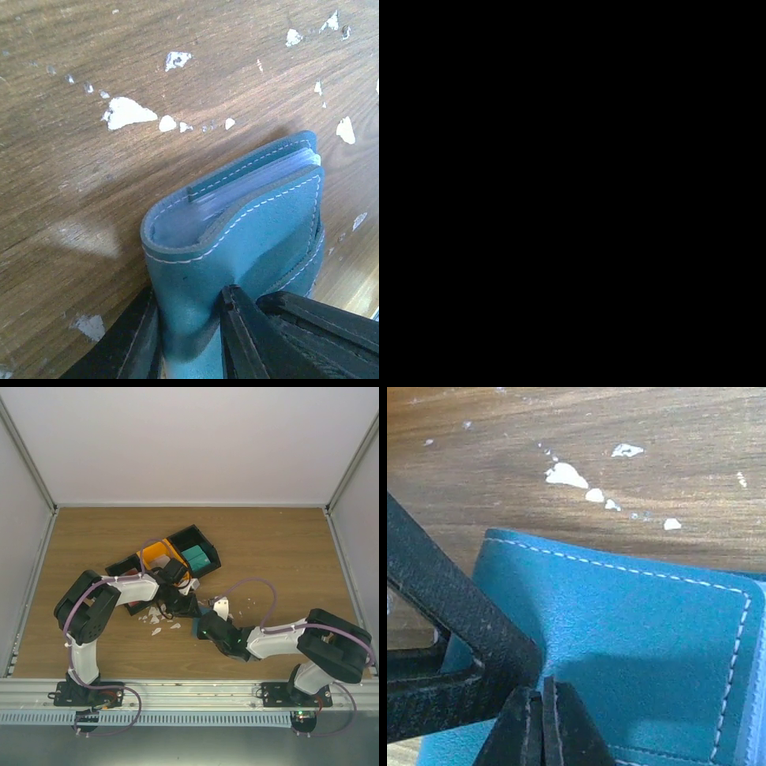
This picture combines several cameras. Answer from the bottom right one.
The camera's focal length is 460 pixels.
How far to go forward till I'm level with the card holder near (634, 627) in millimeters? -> 9 millimetres
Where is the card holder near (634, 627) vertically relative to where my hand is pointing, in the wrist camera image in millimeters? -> up by 16 millimetres
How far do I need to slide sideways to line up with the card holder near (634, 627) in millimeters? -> right by 19 millimetres
